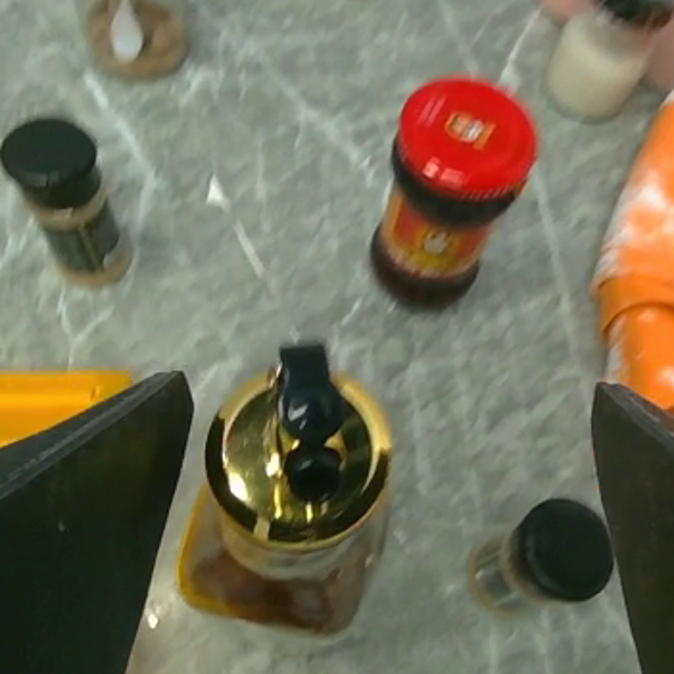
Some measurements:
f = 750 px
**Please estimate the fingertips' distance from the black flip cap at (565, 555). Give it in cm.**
My estimate: 18.0 centimeters.

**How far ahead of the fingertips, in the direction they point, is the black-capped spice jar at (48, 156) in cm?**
18.3 centimeters.

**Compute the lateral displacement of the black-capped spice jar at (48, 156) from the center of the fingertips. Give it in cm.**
That's 16.4 centimeters to the left.

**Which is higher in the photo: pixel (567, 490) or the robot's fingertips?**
The robot's fingertips are higher in the photo.

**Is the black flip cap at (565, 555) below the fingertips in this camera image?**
Yes.

